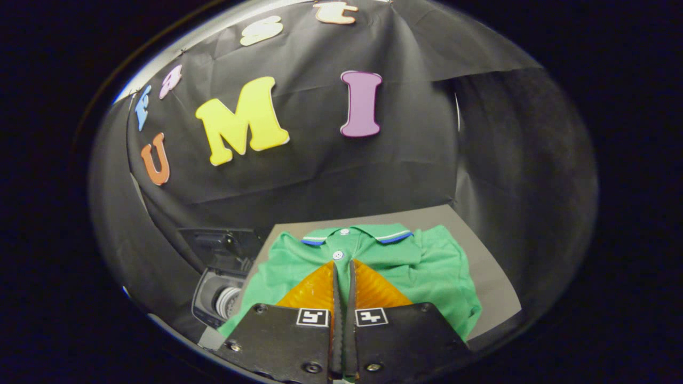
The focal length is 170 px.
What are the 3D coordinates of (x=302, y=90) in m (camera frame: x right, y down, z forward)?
(-0.150, -0.411, 0.474)

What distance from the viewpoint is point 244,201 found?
675 mm

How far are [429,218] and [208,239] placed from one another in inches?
21.44

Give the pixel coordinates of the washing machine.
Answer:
(219, 298)

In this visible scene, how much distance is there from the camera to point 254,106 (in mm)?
466

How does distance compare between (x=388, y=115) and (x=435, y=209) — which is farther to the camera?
(x=388, y=115)

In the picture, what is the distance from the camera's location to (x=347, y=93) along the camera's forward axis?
50.2 centimetres

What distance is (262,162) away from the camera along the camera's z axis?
1.955 ft

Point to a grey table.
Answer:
(494, 288)

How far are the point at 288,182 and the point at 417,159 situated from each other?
514 millimetres

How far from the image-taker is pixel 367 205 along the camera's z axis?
0.767m

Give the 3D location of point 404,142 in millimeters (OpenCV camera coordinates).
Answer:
(220, -223, 596)

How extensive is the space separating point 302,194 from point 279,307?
2.163ft

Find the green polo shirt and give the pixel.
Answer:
[427,272]

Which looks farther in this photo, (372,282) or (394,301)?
(372,282)

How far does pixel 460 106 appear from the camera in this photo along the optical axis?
42.6 centimetres

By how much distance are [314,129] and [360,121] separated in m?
0.167

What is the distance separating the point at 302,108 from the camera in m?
0.511

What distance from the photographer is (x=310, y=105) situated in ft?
1.674
